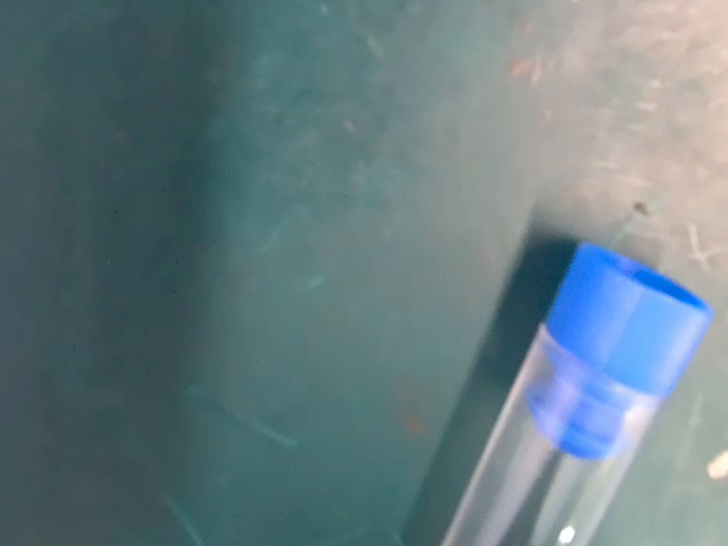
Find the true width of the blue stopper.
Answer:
It measures about 1.6 cm.
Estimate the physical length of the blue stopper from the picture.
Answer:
About 2.3 cm, I think.
